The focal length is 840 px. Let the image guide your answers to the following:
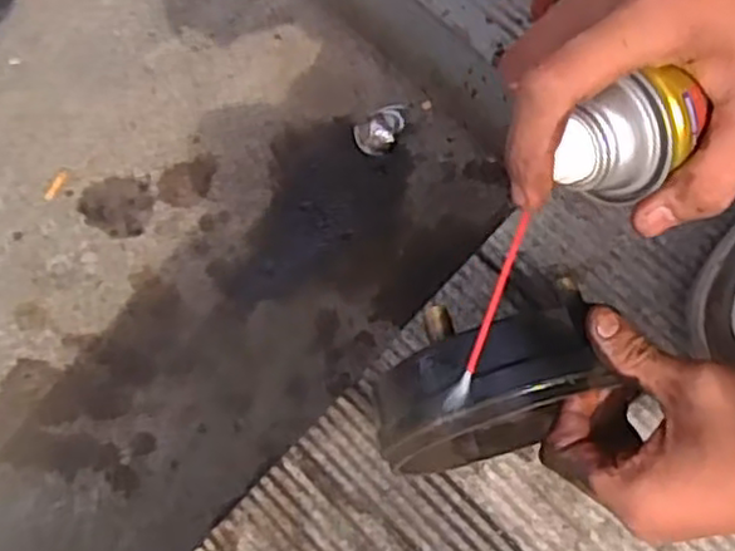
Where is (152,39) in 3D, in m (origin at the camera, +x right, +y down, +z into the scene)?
(-0.258, -0.292, 1.034)

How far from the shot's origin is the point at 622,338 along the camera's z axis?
371 mm

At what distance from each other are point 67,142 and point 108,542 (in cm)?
44.2

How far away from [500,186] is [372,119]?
0.166 meters

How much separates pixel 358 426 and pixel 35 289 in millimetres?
545

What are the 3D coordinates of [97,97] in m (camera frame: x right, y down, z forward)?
(-0.314, -0.215, 1.015)

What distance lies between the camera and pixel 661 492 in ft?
1.113

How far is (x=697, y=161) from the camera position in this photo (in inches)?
10.50

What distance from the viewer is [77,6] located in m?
1.066

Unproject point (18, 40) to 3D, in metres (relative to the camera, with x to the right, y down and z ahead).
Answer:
(-0.425, -0.294, 1.062)

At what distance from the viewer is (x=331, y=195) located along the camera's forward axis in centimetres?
95.0

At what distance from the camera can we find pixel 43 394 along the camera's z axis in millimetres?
902

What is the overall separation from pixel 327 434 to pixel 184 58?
641 mm

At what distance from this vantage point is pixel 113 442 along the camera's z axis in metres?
0.884

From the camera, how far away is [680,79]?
0.267 metres

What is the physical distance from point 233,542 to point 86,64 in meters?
0.702

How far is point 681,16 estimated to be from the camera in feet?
0.810
